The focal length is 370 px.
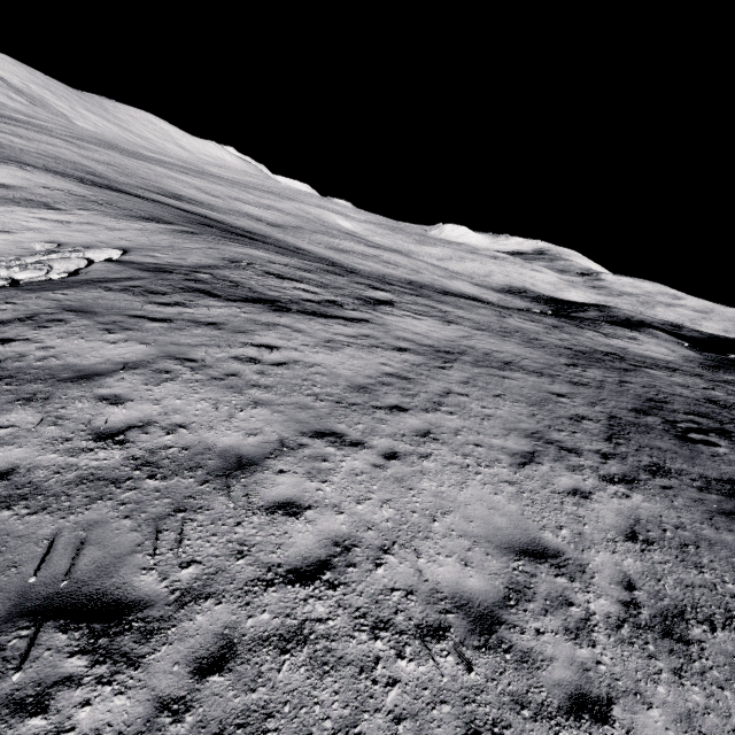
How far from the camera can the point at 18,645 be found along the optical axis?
3.31 meters

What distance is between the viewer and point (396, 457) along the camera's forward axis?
23.0 ft

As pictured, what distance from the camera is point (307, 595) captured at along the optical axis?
4.30m

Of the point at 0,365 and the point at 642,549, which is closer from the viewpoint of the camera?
the point at 642,549

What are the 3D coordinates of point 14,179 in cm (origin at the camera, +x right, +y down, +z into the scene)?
(-2655, -1411, 2762)

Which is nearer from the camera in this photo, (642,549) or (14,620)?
(14,620)

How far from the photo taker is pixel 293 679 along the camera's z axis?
3.56 meters

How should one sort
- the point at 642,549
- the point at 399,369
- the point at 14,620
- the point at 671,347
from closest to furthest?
the point at 14,620
the point at 642,549
the point at 399,369
the point at 671,347

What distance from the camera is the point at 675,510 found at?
756 cm

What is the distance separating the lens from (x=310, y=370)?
965cm

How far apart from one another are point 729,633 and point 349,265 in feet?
186

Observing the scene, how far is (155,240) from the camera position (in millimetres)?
20516

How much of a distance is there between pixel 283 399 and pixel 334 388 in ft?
4.83

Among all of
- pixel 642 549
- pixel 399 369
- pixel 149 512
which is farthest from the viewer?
pixel 399 369

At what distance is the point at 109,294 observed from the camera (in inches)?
459

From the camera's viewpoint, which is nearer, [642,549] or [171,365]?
[642,549]

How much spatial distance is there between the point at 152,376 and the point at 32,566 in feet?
14.1

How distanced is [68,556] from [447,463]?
5.84 meters

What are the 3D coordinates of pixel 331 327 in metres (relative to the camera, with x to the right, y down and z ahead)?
(-1.29, -1.42, 13.15)

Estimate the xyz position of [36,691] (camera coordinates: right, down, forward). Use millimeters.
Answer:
(-2773, 2716, 3076)

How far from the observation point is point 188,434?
6.41 meters

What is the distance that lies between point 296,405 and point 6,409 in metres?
4.87

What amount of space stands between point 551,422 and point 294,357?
24.4 feet
